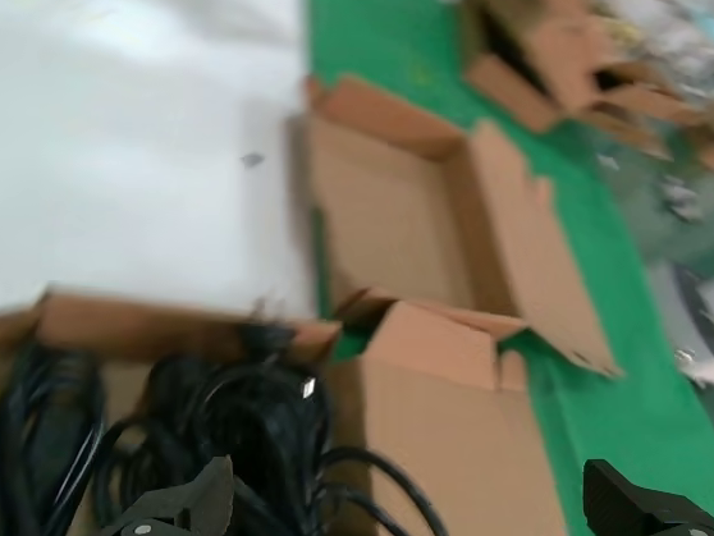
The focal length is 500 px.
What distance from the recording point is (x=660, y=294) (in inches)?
87.35

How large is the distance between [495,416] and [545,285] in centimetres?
19.3

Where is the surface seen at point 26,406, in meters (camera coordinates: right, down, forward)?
(-0.159, 0.066, 0.243)

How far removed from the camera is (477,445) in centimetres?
41.8

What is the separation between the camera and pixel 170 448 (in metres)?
0.258

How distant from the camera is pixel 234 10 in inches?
21.71

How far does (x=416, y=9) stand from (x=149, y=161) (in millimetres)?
600

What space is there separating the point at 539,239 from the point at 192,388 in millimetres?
500

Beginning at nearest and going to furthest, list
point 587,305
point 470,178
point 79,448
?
point 79,448, point 470,178, point 587,305

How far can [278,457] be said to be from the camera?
26.9 centimetres

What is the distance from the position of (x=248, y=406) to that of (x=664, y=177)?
4518 mm

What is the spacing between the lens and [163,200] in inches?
15.12

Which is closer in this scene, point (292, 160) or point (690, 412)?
point (292, 160)

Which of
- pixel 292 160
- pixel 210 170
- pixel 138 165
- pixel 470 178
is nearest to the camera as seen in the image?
pixel 138 165

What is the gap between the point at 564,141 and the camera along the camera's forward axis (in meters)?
0.890

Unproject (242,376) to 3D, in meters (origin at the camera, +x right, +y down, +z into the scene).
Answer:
(-0.064, 0.061, 0.285)

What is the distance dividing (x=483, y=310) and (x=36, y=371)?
38.3 centimetres

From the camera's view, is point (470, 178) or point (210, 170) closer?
point (210, 170)

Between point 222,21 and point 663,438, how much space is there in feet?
2.283

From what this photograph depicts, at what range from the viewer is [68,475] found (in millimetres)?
244

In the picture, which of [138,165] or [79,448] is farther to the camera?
[138,165]

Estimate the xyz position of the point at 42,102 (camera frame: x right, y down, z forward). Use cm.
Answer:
(-23.2, -12.2, 37.1)

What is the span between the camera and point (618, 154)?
3623mm
